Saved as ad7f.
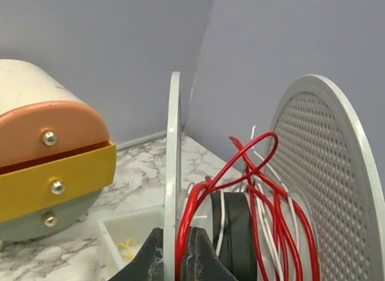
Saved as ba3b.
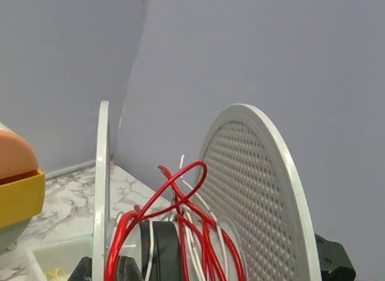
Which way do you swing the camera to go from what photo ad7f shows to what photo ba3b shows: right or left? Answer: right
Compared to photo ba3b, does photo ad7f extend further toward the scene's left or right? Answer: left
